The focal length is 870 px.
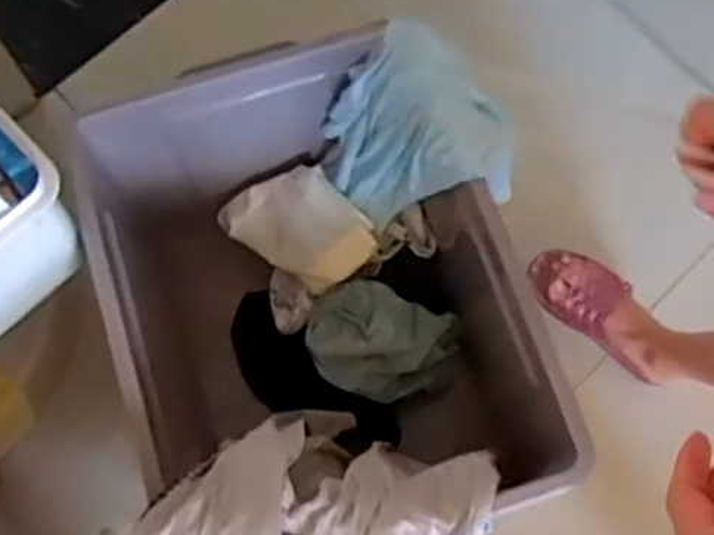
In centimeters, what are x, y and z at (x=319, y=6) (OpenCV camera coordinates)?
(-5.4, -37.4, 123.8)

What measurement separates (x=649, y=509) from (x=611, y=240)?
330 millimetres

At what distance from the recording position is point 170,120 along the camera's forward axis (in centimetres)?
88.9

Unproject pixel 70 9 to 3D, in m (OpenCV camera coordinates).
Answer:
(-0.411, -0.370, 1.242)

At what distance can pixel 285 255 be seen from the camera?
1.003 metres

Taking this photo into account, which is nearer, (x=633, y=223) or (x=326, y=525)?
(x=326, y=525)

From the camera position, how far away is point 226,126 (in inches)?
36.76

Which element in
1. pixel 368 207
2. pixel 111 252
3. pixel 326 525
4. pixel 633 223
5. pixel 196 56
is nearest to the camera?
pixel 326 525

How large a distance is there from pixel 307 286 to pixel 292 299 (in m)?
0.047

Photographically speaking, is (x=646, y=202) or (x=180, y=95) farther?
(x=646, y=202)

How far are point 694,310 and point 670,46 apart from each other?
368 millimetres

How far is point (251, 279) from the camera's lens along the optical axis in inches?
44.00

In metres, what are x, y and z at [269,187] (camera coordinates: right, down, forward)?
(-0.102, -0.093, 1.011)

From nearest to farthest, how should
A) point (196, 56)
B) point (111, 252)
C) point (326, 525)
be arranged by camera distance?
point (326, 525)
point (111, 252)
point (196, 56)

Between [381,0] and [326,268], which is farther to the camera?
[381,0]

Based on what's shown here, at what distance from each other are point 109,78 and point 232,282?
320mm

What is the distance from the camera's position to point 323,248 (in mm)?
990

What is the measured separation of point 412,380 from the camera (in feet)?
3.257

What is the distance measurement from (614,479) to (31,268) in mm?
705

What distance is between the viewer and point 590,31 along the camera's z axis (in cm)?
122.8

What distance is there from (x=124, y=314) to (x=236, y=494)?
0.693 feet

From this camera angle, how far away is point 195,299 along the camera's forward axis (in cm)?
106.4

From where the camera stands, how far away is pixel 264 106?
0.911m
